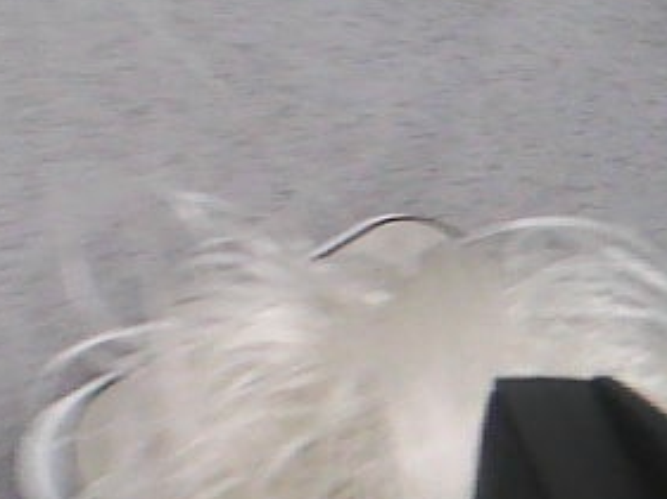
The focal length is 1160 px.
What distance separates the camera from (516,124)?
41.1 centimetres

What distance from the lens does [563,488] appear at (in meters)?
0.095

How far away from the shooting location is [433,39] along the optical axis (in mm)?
426

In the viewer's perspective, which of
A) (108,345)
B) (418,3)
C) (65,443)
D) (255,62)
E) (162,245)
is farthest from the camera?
(418,3)

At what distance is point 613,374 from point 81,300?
16.2 centimetres

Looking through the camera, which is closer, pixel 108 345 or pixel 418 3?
pixel 108 345

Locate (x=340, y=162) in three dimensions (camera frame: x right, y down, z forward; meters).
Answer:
(0.002, -0.029, 0.389)

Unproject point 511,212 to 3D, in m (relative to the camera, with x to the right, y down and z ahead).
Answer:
(0.058, -0.012, 0.391)

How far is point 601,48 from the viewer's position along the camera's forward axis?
1.434ft

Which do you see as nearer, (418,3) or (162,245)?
(162,245)

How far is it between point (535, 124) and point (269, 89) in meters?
0.093

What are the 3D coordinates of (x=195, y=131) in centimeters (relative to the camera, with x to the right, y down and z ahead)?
(-4.6, -3.9, 38.6)

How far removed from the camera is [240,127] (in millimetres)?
389

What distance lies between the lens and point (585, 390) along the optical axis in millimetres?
108

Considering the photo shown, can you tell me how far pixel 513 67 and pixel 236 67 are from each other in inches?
3.97

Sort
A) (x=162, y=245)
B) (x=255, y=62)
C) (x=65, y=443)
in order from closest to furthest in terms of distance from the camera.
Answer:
(x=65, y=443), (x=162, y=245), (x=255, y=62)

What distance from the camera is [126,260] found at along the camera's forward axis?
1.166 feet

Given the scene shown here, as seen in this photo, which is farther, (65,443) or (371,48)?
(371,48)

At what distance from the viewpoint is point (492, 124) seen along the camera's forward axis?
1.342ft

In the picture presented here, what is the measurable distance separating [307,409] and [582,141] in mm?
165

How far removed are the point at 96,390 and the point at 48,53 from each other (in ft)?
0.444

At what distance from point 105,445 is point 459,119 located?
0.177 m

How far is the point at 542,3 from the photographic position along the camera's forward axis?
1.460 feet
